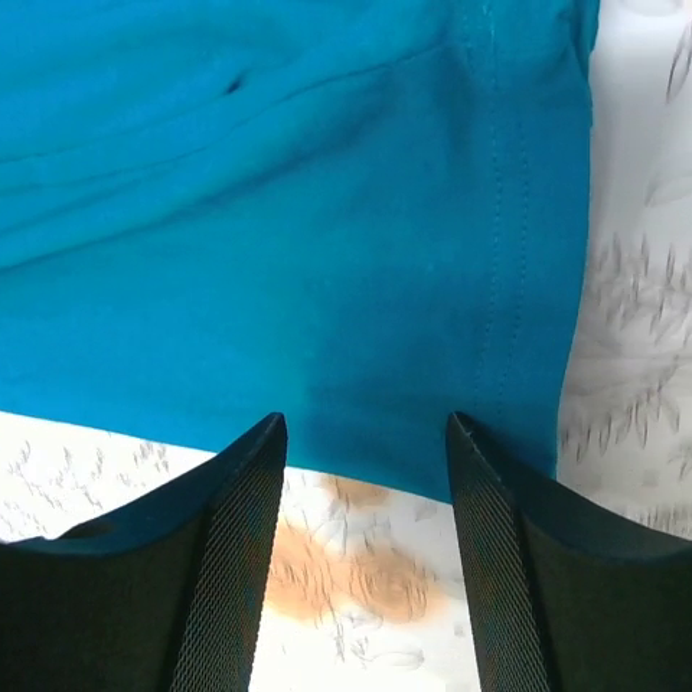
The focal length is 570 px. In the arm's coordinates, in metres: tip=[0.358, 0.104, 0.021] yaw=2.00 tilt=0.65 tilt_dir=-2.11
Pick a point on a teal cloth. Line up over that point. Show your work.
Teal cloth: pixel (199, 216)
Going straight down, the gripper lands at: (381, 408)
Offset right in the image ≈ -0.054 m
Offset up in the image ≈ 0.049 m
Image right, in the arm's axes = (cos(yaw), sin(yaw)) = (cos(2.00), sin(2.00)) = (-0.416, 0.909)
Image up, in the arm's axes = (-sin(yaw), cos(yaw)) = (-0.909, -0.416)
Move = offset right × image right + offset up × image up = -0.054 × (-0.416, 0.909) + 0.049 × (-0.909, -0.416) = (-0.022, -0.069) m
Target = tip + move = (0.358, 0.104) + (-0.022, -0.069) = (0.336, 0.035) m
Distance to move = √((-0.022)² + (-0.069)²) = 0.072 m
Lined up before the move (within 0.02 m)? 0.072 ≥ 0.02, so no
